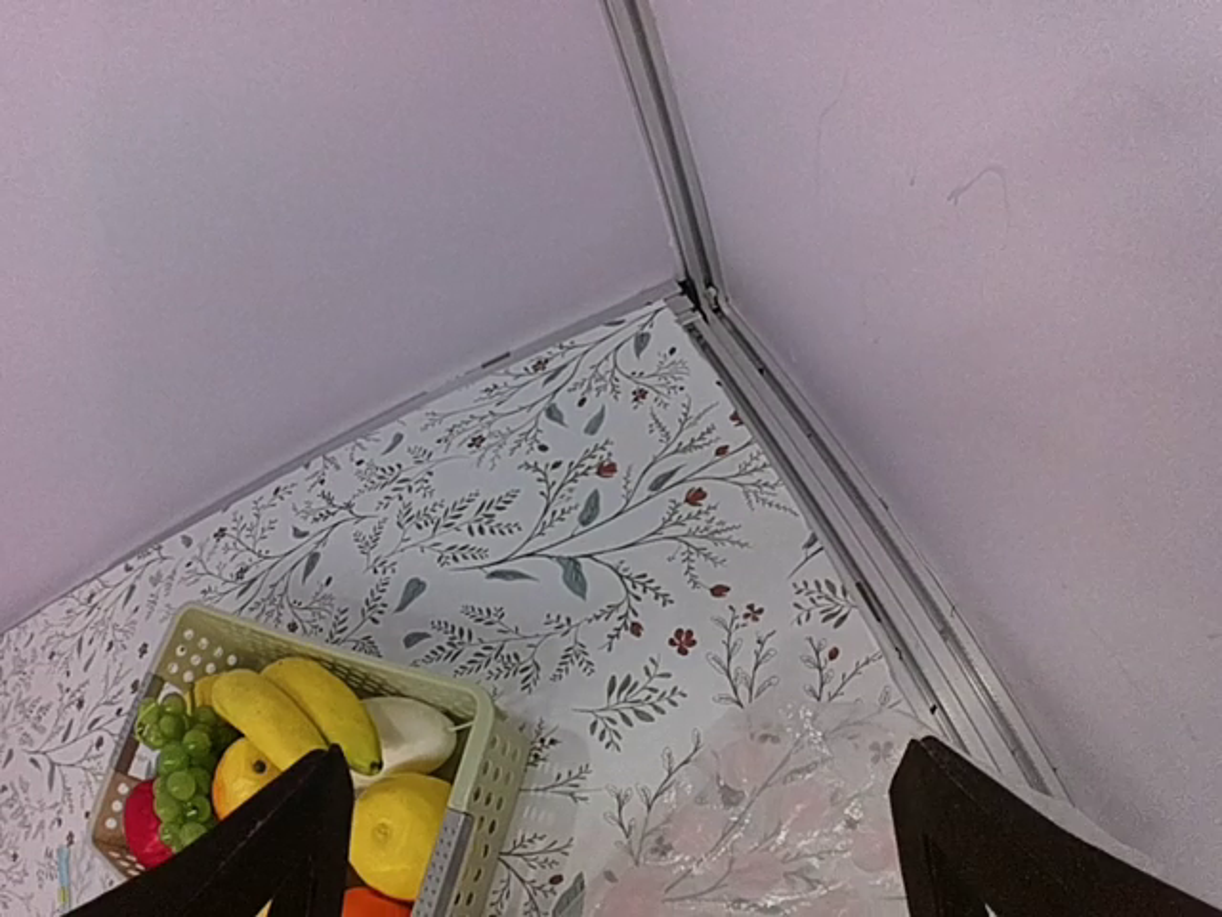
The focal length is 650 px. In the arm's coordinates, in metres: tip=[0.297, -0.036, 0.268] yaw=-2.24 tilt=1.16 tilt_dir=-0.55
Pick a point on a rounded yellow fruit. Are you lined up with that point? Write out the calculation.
Rounded yellow fruit: at (401, 810)
Going straight down, the gripper lands at: (761, 866)
Offset right in the image ≈ -0.170 m
Offset up in the image ≈ 0.028 m
Image right, in the arm's axes = (cos(yaw), sin(yaw)) = (cos(-2.24), sin(-2.24)) = (-0.620, -0.784)
Image up, in the arm's axes = (-sin(yaw), cos(yaw)) = (0.784, -0.620)
Move = offset right * image right + offset up * image up = -0.170 * (-0.620, -0.784) + 0.028 * (0.784, -0.620) = (0.127, 0.116) m
Goal = tip + move = (0.297, -0.036) + (0.127, 0.116) = (0.424, 0.080) m
Length of the move = sqrt(0.127^2 + 0.116^2) = 0.172 m
Lined up (within 0.02 m)? 0.172 >= 0.02, so no
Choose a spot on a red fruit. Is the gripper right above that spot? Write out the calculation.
Red fruit: at (142, 822)
Going straight down, the gripper lands at: (761, 866)
Offset right in the image ≈ -0.383 m
Offset up in the image ≈ -0.004 m
Image right, in the arm's axes = (cos(yaw), sin(yaw)) = (cos(-2.24), sin(-2.24)) = (-0.620, -0.784)
Image up, in the arm's axes = (-sin(yaw), cos(yaw)) = (0.784, -0.620)
Move = offset right * image right + offset up * image up = -0.383 * (-0.620, -0.784) + (-0.004) * (0.784, -0.620) = (0.234, 0.303) m
Goal = tip + move = (0.297, -0.036) + (0.234, 0.303) = (0.531, 0.267) m
Length of the move = sqrt(0.234^2 + 0.303^2) = 0.383 m
Lined up (within 0.02 m)? 0.383 >= 0.02, so no
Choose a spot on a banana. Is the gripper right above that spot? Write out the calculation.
Banana: at (337, 711)
Going straight down, the gripper lands at: (761, 866)
Offset right in the image ≈ -0.207 m
Offset up in the image ≈ 0.078 m
Image right, in the arm's axes = (cos(yaw), sin(yaw)) = (cos(-2.24), sin(-2.24)) = (-0.620, -0.784)
Image up, in the arm's axes = (-sin(yaw), cos(yaw)) = (0.784, -0.620)
Move = offset right * image right + offset up * image up = -0.207 * (-0.620, -0.784) + 0.078 * (0.784, -0.620) = (0.189, 0.114) m
Goal = tip + move = (0.297, -0.036) + (0.189, 0.114) = (0.486, 0.078) m
Length of the move = sqrt(0.189^2 + 0.114^2) = 0.221 m
Lined up (within 0.02 m)? 0.221 >= 0.02, so no
